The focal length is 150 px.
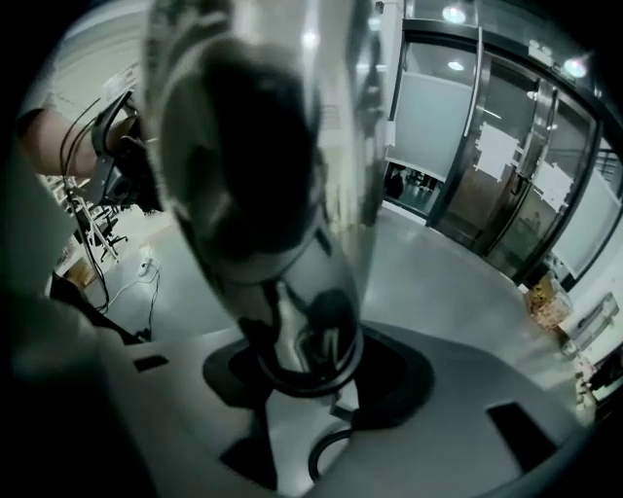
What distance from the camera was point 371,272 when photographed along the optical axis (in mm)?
1159

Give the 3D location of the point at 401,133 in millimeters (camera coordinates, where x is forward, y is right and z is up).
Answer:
(1543, 1139, 1523)

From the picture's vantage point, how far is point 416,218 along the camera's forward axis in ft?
6.25

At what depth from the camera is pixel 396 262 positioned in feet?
4.16

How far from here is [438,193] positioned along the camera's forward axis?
160.0 centimetres

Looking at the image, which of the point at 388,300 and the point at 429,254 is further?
the point at 429,254

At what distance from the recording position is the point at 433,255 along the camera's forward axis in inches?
54.52

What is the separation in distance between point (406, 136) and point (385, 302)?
2.09m

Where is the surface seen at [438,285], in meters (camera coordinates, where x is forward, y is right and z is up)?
(1.082, 1.092, -0.362)

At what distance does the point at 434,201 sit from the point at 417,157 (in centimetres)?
66.3

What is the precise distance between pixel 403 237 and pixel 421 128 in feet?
4.82

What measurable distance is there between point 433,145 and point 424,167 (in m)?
0.32

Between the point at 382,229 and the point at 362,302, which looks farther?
the point at 382,229

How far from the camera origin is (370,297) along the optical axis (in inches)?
38.87

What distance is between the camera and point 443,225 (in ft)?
5.60

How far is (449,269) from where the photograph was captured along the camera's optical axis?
48.43 inches

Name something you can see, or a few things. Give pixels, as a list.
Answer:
- wand (264,146)
